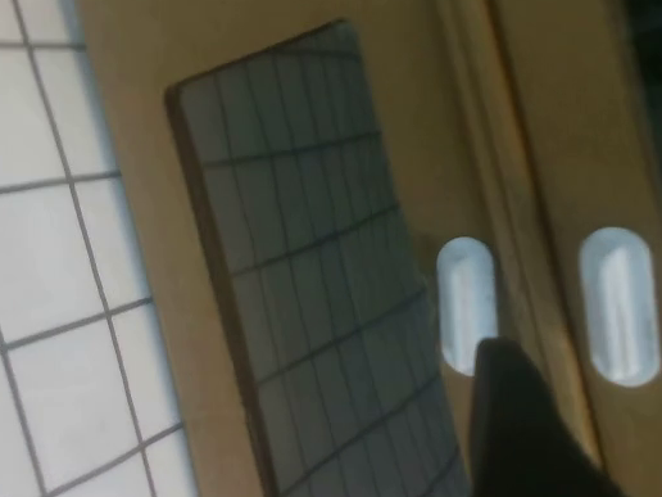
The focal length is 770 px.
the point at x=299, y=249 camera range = 26.0 centimeters.
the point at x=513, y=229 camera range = 19.8 centimeters.
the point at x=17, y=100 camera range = 26.8 centimeters.
